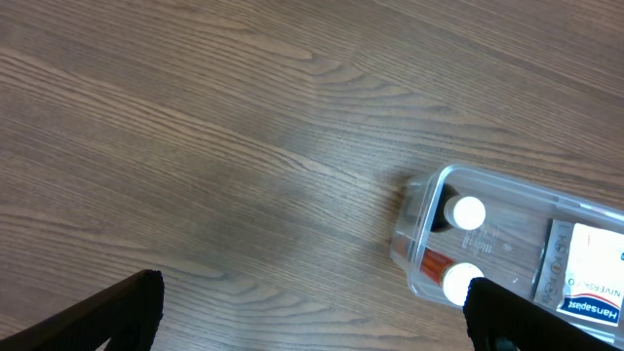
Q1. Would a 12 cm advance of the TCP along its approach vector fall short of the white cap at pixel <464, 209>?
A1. Yes.

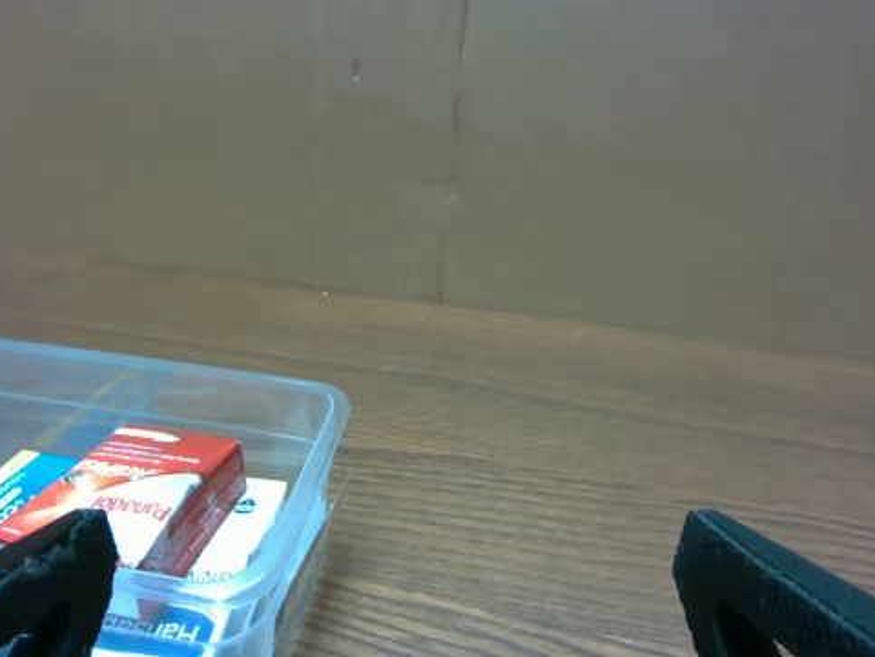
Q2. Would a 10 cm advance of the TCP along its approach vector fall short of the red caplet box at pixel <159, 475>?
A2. Yes.

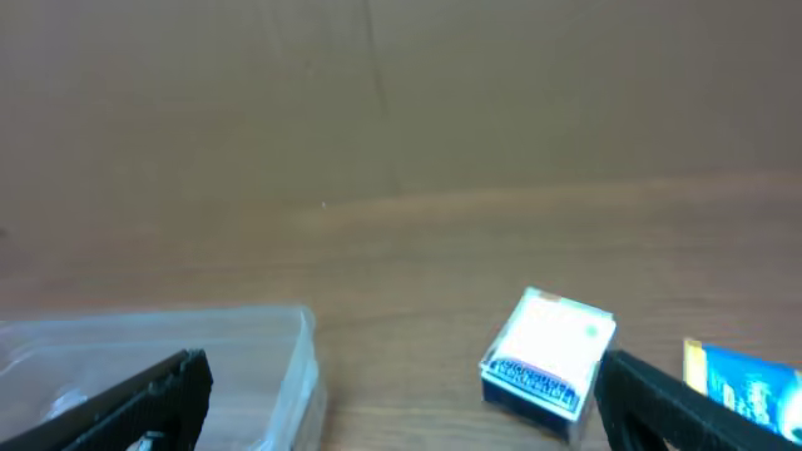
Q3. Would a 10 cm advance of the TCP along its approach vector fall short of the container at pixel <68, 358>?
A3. Yes.

